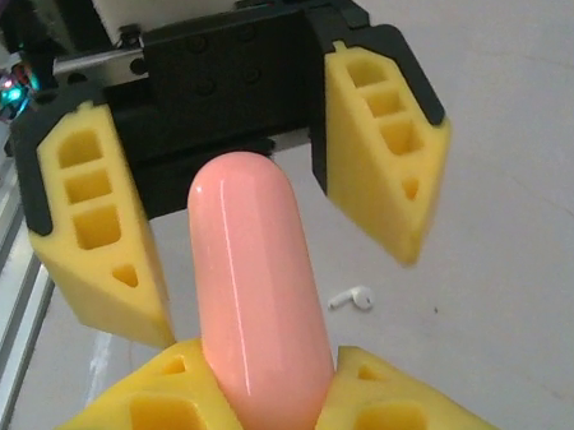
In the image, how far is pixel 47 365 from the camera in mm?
336

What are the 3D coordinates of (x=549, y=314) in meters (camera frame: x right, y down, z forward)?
(0.185, 0.070, 0.359)

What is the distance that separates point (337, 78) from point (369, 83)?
0.042ft

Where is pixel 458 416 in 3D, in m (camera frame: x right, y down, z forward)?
(0.023, 0.027, 0.069)

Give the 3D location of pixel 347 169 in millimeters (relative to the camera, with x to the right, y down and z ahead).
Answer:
(18, -14, 148)

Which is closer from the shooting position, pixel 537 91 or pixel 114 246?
pixel 114 246

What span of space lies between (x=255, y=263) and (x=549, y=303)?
0.347 metres

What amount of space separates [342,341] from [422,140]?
9.43 inches

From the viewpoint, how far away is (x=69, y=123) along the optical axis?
0.129 m

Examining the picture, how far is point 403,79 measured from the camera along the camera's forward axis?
139 millimetres

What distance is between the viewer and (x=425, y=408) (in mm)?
71

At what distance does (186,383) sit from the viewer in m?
0.077

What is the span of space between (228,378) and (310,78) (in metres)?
0.111

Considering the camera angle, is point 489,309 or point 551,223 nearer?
point 489,309

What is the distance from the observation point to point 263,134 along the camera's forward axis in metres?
0.179

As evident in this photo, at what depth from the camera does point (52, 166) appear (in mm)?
121

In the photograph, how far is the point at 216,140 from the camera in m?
0.172

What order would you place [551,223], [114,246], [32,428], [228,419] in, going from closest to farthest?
1. [228,419]
2. [114,246]
3. [32,428]
4. [551,223]

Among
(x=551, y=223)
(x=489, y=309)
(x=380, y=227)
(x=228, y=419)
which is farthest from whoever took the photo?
(x=551, y=223)

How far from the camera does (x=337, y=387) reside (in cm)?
7.8

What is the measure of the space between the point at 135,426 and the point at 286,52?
0.129 m

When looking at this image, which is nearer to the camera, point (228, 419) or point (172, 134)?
point (228, 419)

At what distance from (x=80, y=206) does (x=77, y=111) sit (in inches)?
1.20
